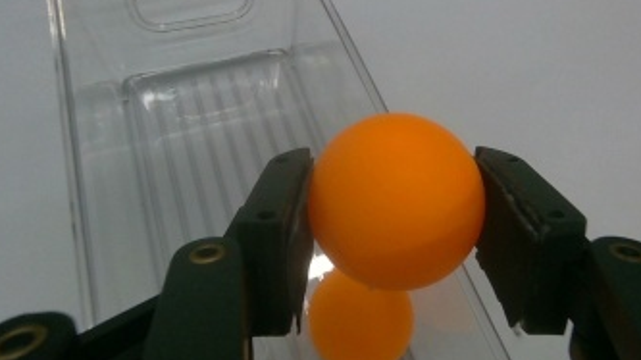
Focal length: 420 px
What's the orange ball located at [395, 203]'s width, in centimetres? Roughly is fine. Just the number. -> 4
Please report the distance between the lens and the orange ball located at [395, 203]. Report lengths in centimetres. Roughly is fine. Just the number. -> 8
